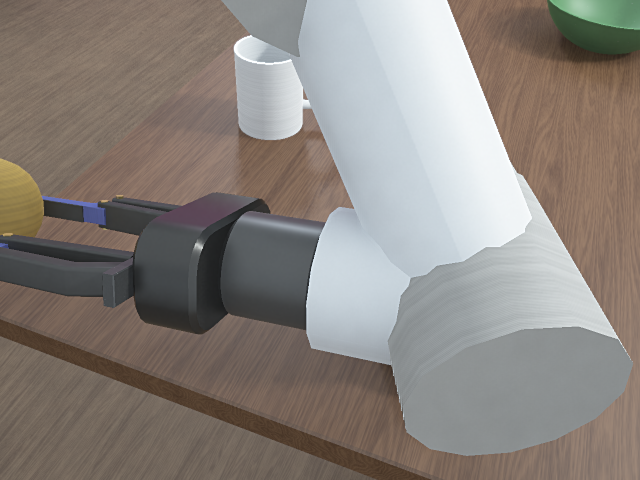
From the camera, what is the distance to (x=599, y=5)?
89.6 centimetres

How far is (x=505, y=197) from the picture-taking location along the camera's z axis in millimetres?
234

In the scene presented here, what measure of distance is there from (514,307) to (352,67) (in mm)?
106

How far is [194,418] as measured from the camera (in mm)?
1071

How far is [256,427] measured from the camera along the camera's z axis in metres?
0.413

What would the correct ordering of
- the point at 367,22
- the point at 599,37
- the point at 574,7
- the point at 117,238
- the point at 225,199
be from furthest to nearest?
1. the point at 574,7
2. the point at 599,37
3. the point at 117,238
4. the point at 225,199
5. the point at 367,22

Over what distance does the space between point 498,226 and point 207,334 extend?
276mm

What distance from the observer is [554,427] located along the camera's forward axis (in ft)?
0.820

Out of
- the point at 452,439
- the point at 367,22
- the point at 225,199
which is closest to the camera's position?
the point at 367,22

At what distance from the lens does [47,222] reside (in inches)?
20.91

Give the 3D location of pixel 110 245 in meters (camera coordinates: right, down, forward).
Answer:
(-0.181, 0.005, 0.513)

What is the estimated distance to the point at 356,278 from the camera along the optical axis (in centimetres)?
24.6

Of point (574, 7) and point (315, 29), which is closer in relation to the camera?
point (315, 29)

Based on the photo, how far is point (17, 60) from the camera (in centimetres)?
203.7

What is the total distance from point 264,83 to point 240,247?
0.364 meters

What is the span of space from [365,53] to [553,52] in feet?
2.323

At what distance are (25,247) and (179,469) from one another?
32.25 inches

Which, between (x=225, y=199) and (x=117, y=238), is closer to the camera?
(x=225, y=199)

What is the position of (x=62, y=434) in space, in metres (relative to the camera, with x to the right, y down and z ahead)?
(-0.450, 0.340, 1.038)

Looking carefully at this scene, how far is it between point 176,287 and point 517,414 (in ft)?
0.495

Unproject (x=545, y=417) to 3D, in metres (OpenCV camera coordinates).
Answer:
(0.092, 0.073, 0.243)

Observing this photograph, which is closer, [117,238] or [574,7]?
[117,238]

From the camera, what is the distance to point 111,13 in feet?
7.720
